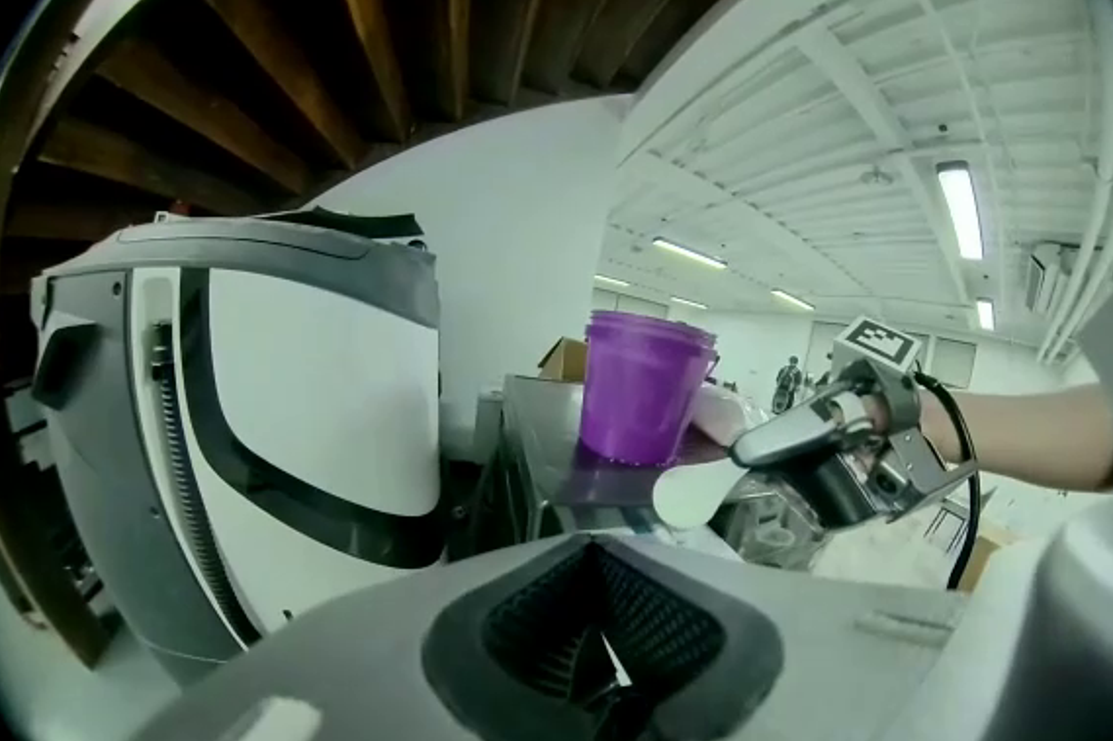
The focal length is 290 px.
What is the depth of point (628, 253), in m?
4.076
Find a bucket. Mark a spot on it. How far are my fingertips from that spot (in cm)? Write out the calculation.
Where the fingertips would meet: at (605, 525), depth ~ 11.0 cm
Bucket: at (650, 366), depth ~ 30.8 cm
Forward = object depth - fingertip depth = 30.8 - 11.0 = 19.8 cm
Right of the fingertips ~ 6.1 cm
Down from the fingertips ~ -7.8 cm
Straight-line distance = sqrt(forward**2 + right**2 + down**2) = sqrt(19.8**2 + 6.1**2 + (-7.8)**2) = 22.1 cm
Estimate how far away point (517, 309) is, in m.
1.519
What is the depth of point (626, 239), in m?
3.675
